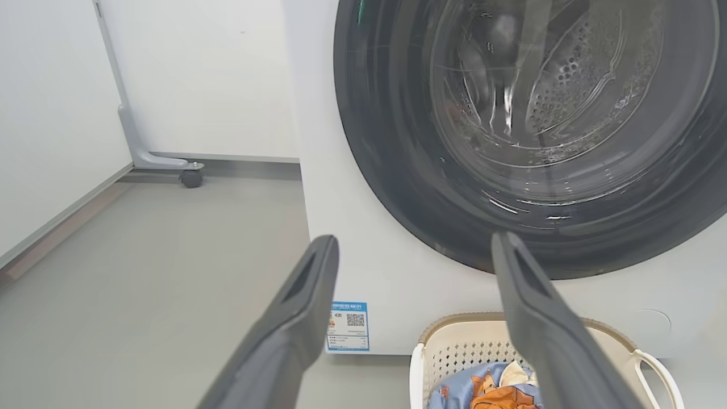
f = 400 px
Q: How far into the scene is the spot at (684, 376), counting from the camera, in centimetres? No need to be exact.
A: 53
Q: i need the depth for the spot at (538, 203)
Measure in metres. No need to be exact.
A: 0.41
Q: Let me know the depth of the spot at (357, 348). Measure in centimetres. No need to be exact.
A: 56
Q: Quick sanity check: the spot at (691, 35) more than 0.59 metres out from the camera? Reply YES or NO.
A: NO.
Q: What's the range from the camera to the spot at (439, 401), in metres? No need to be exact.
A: 0.46
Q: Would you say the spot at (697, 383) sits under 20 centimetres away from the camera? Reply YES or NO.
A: NO.
